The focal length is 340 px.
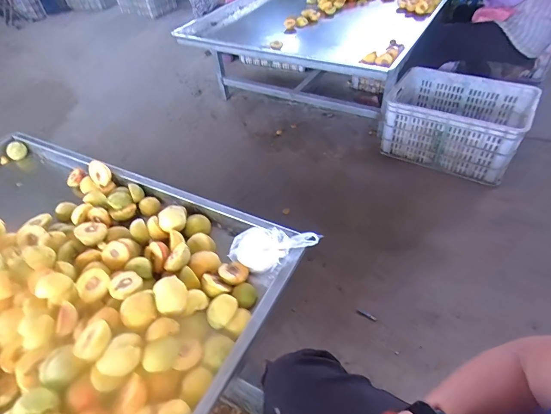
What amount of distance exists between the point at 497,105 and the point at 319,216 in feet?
3.722

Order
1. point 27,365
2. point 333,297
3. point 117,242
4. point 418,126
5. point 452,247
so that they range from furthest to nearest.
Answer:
point 418,126, point 452,247, point 333,297, point 117,242, point 27,365

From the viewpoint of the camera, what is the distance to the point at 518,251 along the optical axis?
1248mm

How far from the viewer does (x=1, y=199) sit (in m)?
1.045

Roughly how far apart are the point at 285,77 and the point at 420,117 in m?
1.431

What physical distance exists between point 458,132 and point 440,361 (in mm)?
968

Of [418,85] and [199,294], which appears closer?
[199,294]

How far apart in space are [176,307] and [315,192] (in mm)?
1616

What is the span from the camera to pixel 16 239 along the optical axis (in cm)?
83.8

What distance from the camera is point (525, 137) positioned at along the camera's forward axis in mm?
1316

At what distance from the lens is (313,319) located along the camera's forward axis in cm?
109.5

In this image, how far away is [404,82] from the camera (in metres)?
2.025

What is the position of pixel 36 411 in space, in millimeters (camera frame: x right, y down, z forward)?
(-369, 316, 531)

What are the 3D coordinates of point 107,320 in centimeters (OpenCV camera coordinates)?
(-31.0, 20.9, 63.4)

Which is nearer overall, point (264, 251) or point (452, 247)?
point (264, 251)

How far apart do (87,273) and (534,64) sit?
7.398 ft

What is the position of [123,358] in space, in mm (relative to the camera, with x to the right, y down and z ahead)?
(-249, 248, 563)

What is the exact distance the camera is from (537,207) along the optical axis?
1.337 metres

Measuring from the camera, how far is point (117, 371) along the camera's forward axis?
560 millimetres

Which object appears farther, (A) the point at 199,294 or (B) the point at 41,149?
(B) the point at 41,149

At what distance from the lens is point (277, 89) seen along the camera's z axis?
2.227 m

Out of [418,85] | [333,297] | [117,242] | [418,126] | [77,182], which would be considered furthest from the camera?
[418,85]

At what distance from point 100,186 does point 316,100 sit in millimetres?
1437
